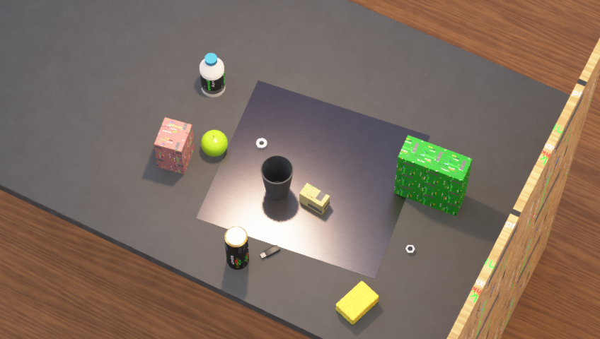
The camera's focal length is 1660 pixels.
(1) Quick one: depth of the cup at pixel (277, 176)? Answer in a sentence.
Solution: The depth of the cup at pixel (277, 176) is 3.98 metres.
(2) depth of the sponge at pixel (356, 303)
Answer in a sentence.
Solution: The distance between the lens and the sponge at pixel (356, 303) is 3.81 metres.
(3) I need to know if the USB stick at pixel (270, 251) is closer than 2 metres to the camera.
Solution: no
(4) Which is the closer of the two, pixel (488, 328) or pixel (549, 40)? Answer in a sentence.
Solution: Between pixel (549, 40) and pixel (488, 328), the nearer to the camera turns out to be pixel (488, 328).
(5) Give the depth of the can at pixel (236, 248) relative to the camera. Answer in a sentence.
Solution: The distance between the lens and the can at pixel (236, 248) is 3.78 metres.
